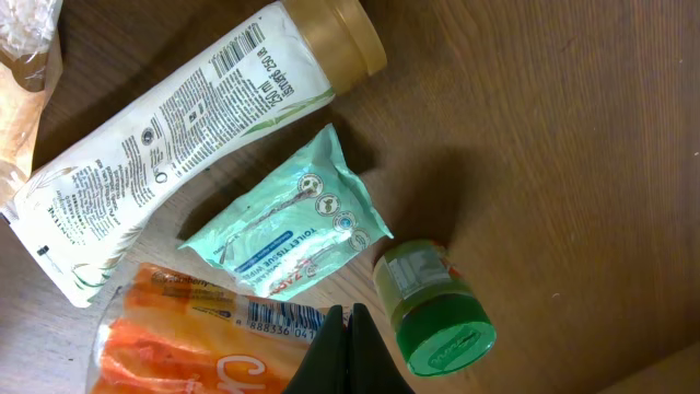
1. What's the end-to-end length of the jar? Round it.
roughly 0.10 m
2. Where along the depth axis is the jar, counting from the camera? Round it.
roughly 0.24 m
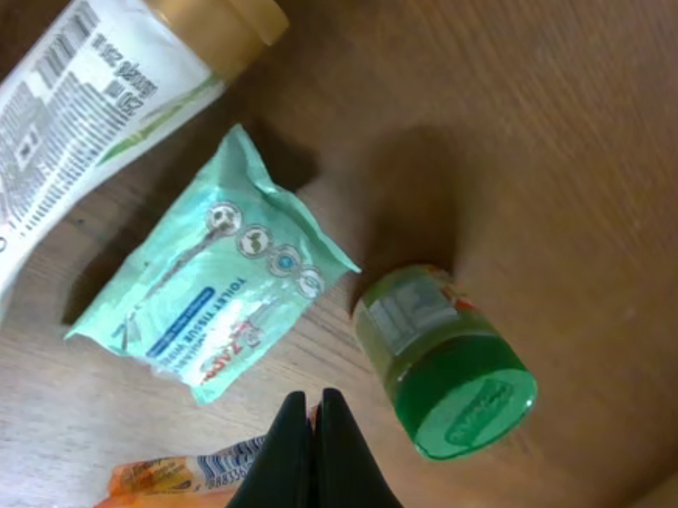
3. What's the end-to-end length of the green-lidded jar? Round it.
roughly 0.10 m
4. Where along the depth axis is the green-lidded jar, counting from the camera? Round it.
roughly 0.23 m
